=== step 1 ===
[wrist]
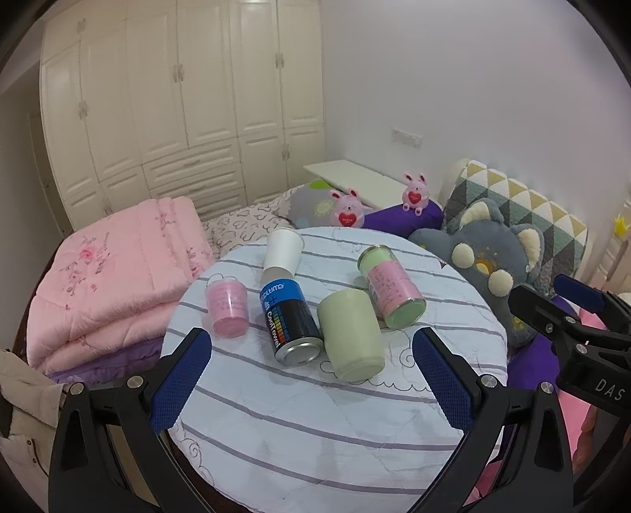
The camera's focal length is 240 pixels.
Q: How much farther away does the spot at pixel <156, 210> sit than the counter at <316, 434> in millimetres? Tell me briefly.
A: Roughly 907 millimeters farther from the camera.
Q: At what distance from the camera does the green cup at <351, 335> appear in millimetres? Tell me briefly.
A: Approximately 271 millimeters.
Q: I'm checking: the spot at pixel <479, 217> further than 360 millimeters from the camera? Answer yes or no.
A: yes
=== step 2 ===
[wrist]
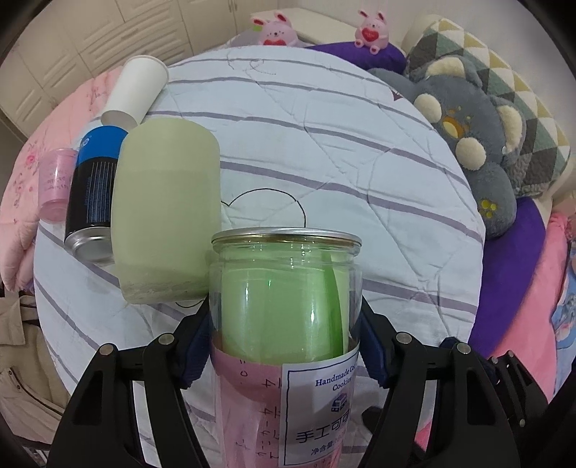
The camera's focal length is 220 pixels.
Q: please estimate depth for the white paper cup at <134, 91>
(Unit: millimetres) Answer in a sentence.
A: It's about 167 millimeters away.
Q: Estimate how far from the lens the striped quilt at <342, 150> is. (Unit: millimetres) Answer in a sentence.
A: It's about 178 millimeters away.
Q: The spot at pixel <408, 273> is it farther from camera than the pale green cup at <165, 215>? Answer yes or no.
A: yes
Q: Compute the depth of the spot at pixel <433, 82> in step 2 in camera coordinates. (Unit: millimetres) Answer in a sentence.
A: It's about 425 millimeters away.
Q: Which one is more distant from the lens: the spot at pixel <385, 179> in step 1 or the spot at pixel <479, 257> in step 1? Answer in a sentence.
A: The spot at pixel <385, 179> in step 1, it's more distant.
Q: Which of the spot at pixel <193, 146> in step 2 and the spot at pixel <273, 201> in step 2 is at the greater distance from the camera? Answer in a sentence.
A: The spot at pixel <273, 201> in step 2 is deeper.
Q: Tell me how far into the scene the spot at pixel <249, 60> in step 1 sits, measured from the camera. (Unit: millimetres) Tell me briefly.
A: Around 1354 millimeters.
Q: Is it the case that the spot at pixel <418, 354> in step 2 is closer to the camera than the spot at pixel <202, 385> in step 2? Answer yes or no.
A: yes
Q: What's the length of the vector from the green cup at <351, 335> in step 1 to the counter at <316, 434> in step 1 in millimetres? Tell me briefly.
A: 128 millimeters or so.
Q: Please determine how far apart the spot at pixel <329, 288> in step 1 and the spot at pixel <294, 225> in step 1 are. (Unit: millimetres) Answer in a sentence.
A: It comes to 1023 millimeters.
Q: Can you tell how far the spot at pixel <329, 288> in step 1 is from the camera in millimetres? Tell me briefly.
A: Roughly 418 millimeters from the viewpoint.
